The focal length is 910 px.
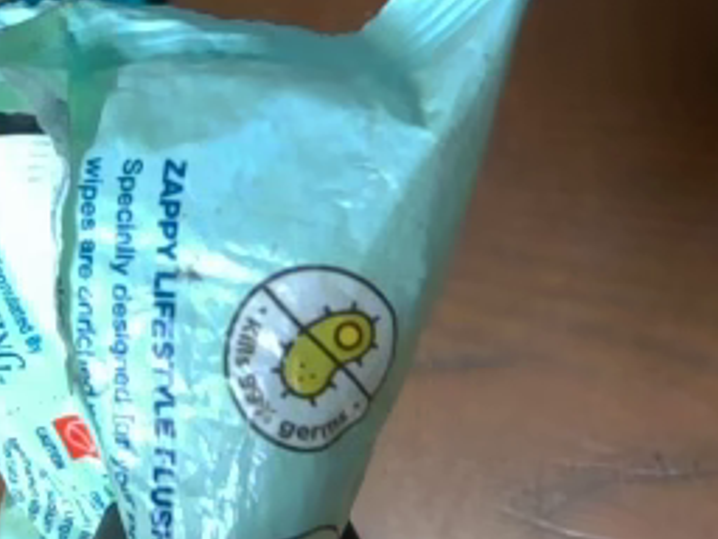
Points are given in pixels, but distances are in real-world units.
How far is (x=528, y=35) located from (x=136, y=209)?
26.4 centimetres

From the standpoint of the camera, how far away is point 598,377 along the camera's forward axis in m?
0.29

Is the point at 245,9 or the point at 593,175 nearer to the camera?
the point at 593,175

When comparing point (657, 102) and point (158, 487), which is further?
point (657, 102)

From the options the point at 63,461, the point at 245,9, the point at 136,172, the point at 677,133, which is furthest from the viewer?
the point at 245,9

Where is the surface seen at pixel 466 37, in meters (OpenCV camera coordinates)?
(0.009, -0.019, 0.077)

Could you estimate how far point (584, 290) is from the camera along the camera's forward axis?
29.6cm

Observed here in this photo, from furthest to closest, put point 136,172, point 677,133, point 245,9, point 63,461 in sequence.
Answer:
point 245,9 > point 677,133 > point 63,461 > point 136,172

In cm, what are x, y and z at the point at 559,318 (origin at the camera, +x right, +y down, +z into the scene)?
(6.0, 1.5, 29.8)

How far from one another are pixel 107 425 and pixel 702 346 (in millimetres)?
243

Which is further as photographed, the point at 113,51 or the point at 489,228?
the point at 489,228

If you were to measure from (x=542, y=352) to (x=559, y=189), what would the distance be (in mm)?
52

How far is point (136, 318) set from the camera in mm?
69

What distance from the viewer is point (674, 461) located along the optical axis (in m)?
0.28

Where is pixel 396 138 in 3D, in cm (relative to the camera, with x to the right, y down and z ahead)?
(0.3, -1.0, 7.2)

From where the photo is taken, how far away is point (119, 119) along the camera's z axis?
0.07 m

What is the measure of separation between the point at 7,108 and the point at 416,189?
0.04 meters

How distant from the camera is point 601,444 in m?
0.29

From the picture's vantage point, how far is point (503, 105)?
0.31 metres

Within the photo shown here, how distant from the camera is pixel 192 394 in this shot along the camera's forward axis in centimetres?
7.0

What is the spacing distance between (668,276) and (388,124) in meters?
0.23

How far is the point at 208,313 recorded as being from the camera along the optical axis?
0.07m
